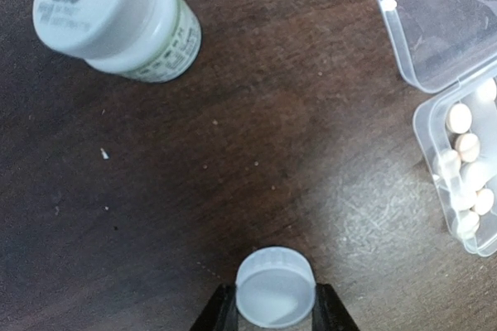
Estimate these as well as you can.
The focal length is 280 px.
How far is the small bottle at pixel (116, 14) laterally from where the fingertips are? Measured sideways from the fingers, the position of the small bottle at pixel (116, 14) is 1.1 inches left.
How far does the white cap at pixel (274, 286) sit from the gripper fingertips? Straight-line range from the fingertips to the white cap at pixel (274, 286): 0.4 inches.
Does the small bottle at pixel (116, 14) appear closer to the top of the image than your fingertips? Yes.
